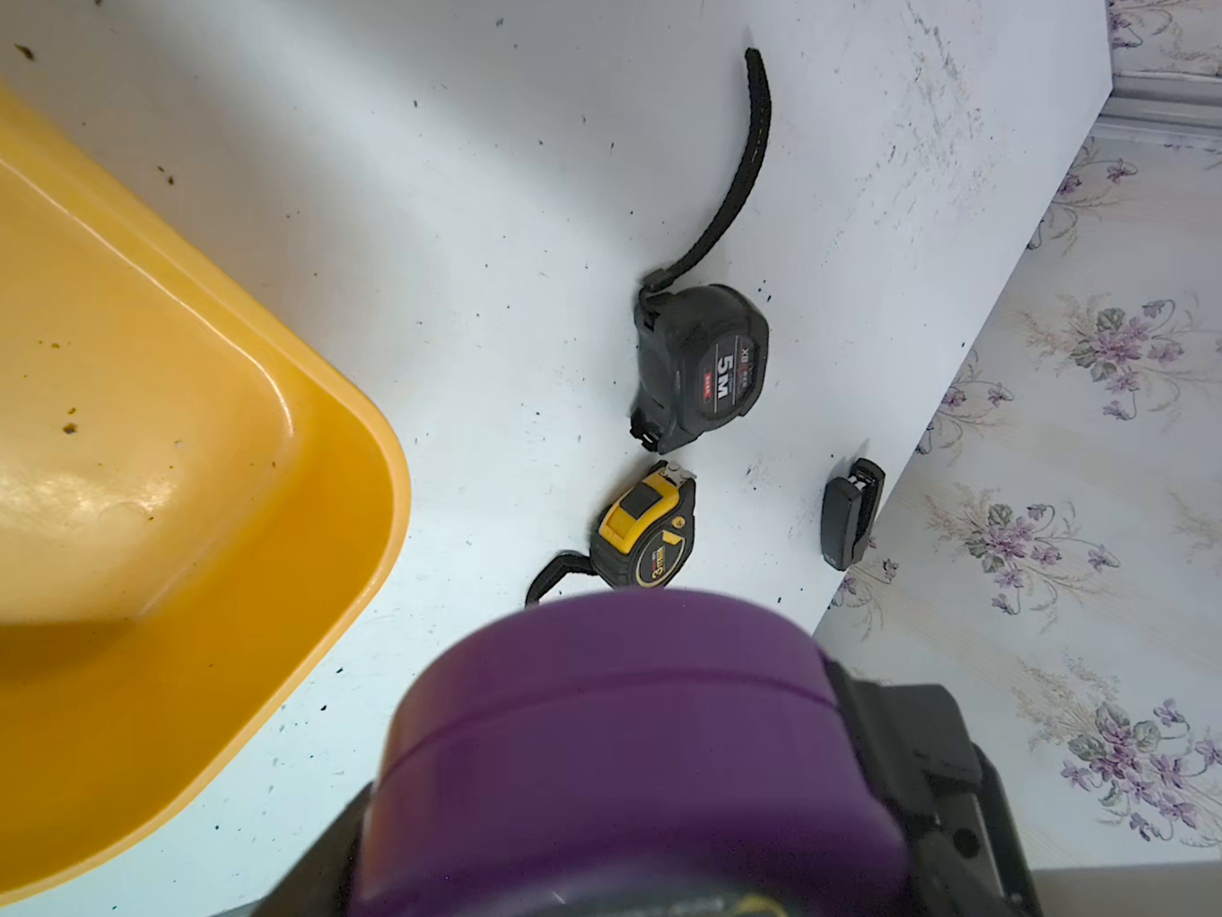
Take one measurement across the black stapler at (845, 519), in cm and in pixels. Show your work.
True span ≈ 10.3 cm
Edges: (835, 568), (860, 458)
Span in the image = √((860 - 835)² + (568 - 458)²) = 113 px
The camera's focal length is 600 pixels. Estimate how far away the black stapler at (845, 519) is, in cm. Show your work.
Distance = focal length × true span / span in the image = 600 × 10.3 / 113 = 54.7 cm
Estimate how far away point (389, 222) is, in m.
0.210
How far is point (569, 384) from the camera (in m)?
0.294
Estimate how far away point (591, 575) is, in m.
0.363
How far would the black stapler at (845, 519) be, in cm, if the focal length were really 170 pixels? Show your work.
Distance = focal length × true span / span in the image = 170 × 10.3 / 113 = 15.5 cm
